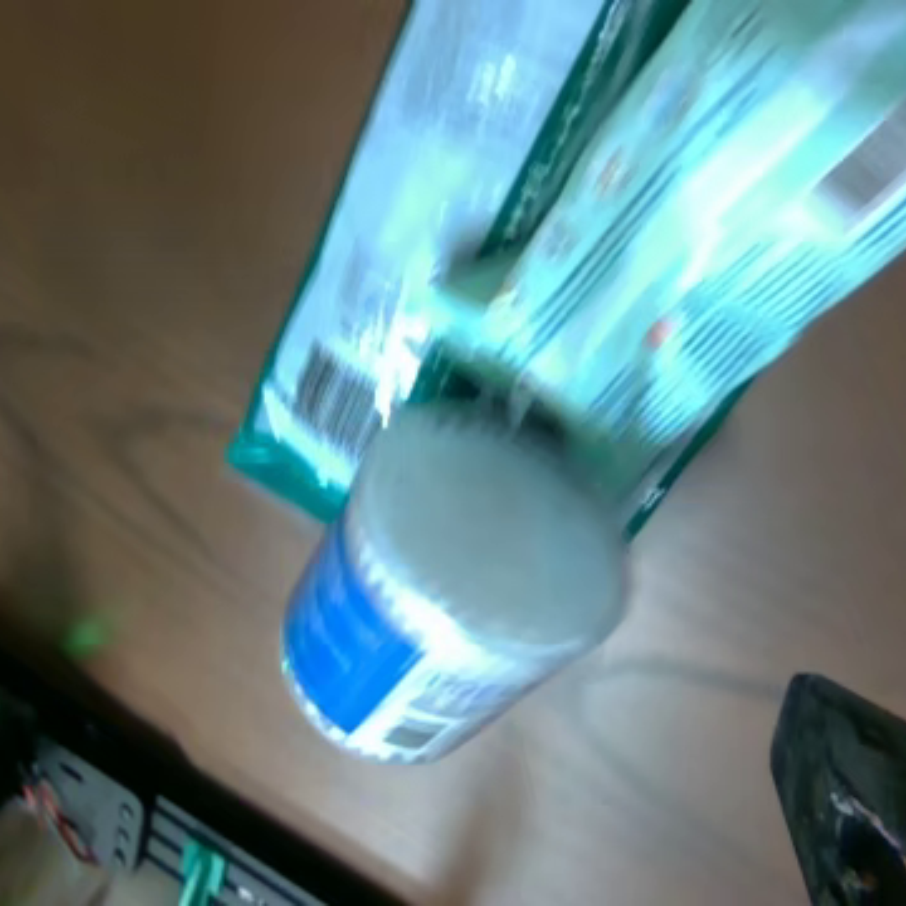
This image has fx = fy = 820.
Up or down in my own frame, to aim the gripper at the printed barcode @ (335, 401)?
Down.
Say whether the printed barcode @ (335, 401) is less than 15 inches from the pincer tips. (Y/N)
Y.
